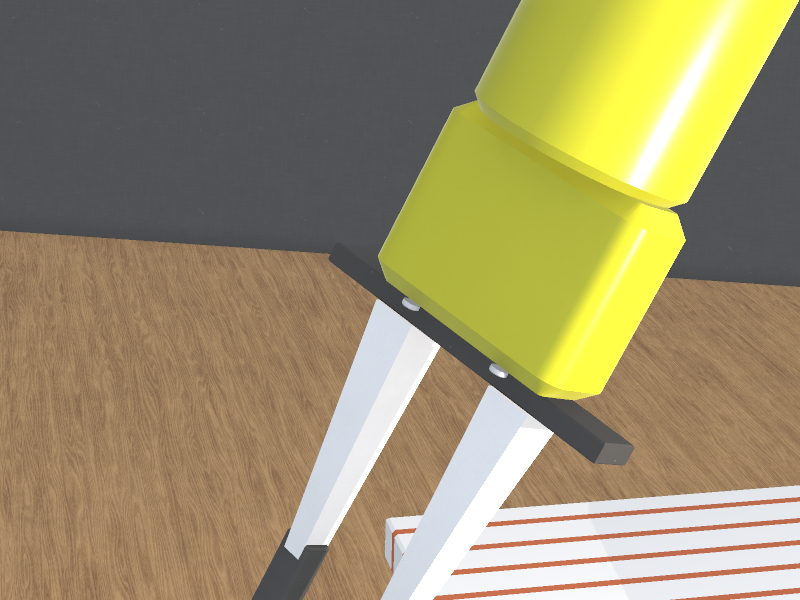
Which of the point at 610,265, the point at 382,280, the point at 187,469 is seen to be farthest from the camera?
the point at 187,469

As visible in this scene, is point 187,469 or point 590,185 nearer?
point 590,185

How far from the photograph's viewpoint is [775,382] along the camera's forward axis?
3.635 metres

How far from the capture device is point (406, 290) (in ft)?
1.522

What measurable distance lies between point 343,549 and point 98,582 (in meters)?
0.404

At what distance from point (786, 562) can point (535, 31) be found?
0.720m

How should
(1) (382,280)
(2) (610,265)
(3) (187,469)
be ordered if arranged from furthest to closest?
(3) (187,469) → (1) (382,280) → (2) (610,265)

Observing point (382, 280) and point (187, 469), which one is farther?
point (187, 469)

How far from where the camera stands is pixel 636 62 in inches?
16.21

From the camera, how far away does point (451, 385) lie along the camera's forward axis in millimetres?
3573

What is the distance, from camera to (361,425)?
18.63 inches

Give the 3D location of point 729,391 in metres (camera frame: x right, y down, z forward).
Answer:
(0.673, 0.187, 3.582)

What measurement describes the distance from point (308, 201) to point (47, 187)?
0.668 metres

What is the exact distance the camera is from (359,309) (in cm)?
398.6

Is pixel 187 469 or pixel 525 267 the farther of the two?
pixel 187 469

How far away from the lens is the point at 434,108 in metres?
4.201

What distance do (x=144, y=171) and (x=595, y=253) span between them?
157.70 inches

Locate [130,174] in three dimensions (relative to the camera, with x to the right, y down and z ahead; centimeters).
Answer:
(-67.1, -31.2, 436.8)

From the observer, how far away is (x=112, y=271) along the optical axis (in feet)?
13.749

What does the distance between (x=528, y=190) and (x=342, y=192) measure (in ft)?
12.716

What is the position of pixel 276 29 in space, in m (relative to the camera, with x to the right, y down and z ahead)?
(-0.295, -0.646, 4.193)

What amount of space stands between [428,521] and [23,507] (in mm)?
2648

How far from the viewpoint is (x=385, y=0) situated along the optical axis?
413.2cm
